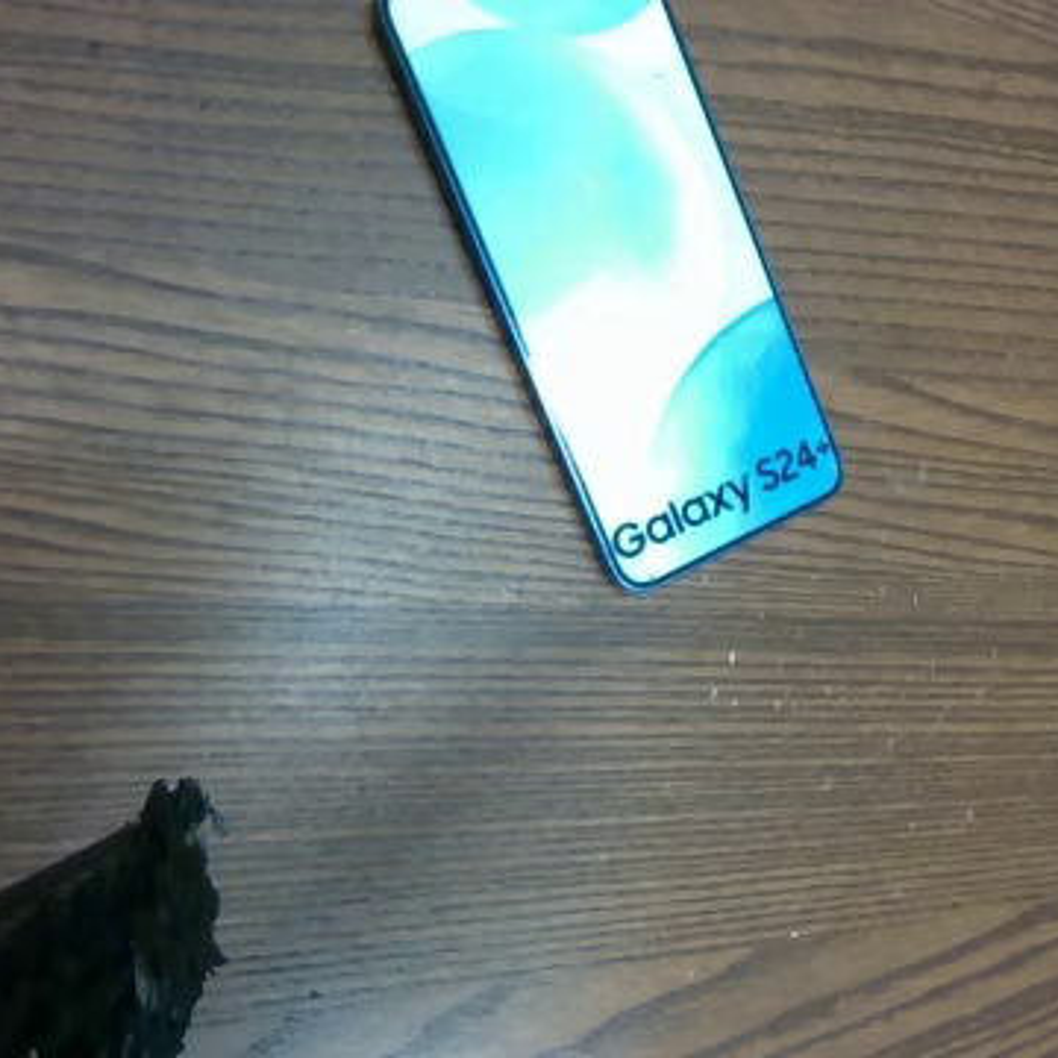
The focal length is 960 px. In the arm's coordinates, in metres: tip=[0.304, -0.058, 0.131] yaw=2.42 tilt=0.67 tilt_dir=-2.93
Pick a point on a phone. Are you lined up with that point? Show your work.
Phone: at (562, 113)
Spot straight below the gripper: (407, 707)
Offset right in the image: about 0.031 m
Offset up in the image: about 0.146 m
Image right, in the arm's axes = (cos(yaw), sin(yaw)) = (cos(2.42), sin(2.42)) = (-0.751, 0.661)
Image up, in the arm's axes = (-sin(yaw), cos(yaw)) = (-0.661, -0.751)
Move = offset right * image right + offset up * image up = 0.031 * (-0.751, 0.661) + 0.146 * (-0.661, -0.751) = (-0.120, -0.089) m
Goal = tip + move = (0.304, -0.058) + (-0.120, -0.089) = (0.184, -0.147) m
Length of the move = sqrt((-0.120)^2 + (-0.089)^2) = 0.149 m
Lined up (within 0.02 m)? 0.149 >= 0.02, so no
